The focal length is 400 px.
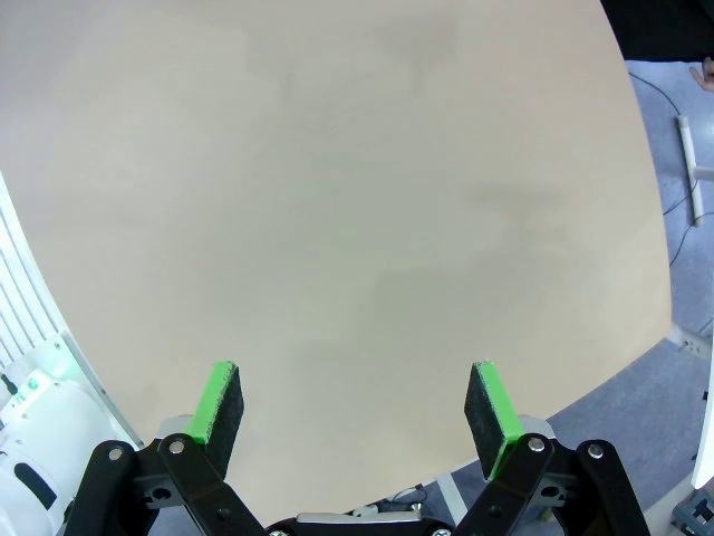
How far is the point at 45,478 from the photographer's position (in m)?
0.30

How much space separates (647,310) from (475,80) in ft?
1.06

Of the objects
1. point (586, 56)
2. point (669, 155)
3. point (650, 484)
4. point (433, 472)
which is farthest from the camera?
point (650, 484)

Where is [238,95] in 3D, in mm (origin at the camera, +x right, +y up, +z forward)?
(-92, 138, 276)

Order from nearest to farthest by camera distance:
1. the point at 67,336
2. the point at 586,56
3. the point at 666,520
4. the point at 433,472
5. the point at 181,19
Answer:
the point at 181,19, the point at 586,56, the point at 433,472, the point at 67,336, the point at 666,520

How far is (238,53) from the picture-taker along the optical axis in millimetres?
267

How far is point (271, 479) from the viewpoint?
362 mm

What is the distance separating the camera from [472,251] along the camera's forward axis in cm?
33.3

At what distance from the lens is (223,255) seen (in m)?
0.30

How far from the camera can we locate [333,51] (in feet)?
0.91

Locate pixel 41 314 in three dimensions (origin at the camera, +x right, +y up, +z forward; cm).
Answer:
(-41.9, -5.0, 41.2)

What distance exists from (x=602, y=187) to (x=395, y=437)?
1.044ft

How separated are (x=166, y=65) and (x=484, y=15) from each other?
267mm

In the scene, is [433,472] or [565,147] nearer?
[565,147]

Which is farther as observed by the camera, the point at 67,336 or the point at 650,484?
the point at 650,484

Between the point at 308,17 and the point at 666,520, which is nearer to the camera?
the point at 308,17

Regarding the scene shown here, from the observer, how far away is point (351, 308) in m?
0.33

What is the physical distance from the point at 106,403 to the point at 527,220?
55.2 cm

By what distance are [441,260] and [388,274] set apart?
0.05 m

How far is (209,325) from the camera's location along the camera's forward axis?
0.32m

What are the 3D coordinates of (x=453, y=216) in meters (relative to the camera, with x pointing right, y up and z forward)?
(0.078, 0.050, 0.323)

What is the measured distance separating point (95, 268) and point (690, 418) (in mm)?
2753

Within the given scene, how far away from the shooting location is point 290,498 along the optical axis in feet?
1.22
